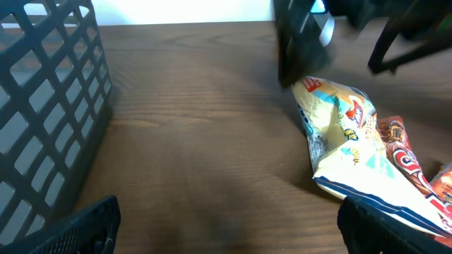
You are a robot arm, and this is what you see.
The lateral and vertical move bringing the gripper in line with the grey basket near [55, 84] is 0.134m left and 0.025m up.
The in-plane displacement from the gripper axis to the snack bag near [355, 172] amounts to 0.103m right and 0.041m down.
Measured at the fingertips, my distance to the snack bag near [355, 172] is 0.135m.
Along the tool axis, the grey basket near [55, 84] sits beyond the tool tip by 0.102m.
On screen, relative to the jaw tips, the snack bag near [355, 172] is higher.
